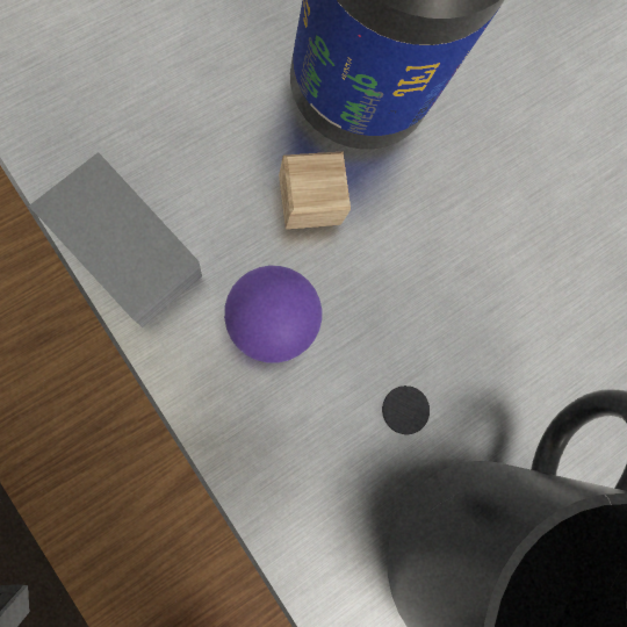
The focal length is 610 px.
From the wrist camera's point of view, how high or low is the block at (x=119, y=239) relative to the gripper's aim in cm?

6.0 cm up

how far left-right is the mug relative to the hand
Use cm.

11.0 cm to the right

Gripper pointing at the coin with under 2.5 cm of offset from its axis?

no

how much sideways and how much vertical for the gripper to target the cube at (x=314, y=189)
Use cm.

0.4 cm to the left; 8.1 cm up

